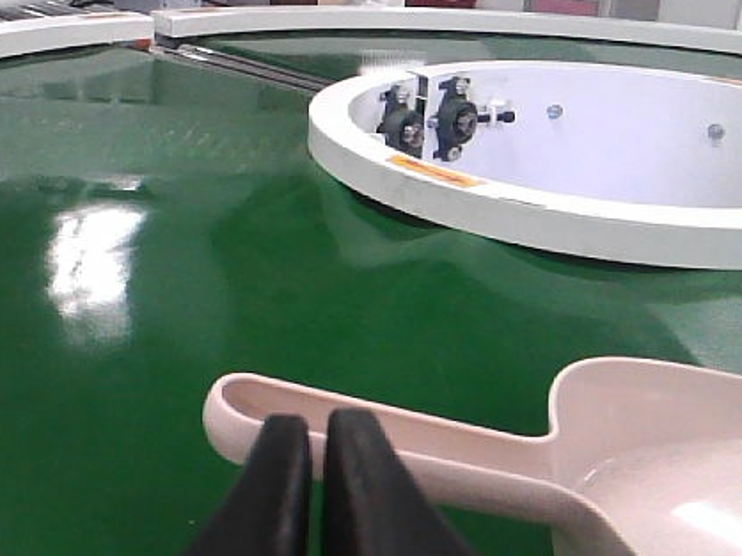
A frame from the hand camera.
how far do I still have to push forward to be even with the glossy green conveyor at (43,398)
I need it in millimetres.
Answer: 278 mm.
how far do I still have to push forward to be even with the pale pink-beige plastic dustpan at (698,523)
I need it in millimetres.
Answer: 194 mm.
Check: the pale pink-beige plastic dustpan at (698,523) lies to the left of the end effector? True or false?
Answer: False.
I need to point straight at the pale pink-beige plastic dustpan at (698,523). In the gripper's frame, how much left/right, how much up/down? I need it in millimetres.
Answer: Right 162 mm; down 168 mm.
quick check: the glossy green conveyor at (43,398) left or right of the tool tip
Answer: Left.
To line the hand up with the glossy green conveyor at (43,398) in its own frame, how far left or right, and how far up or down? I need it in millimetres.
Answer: Left 129 mm; down 156 mm.
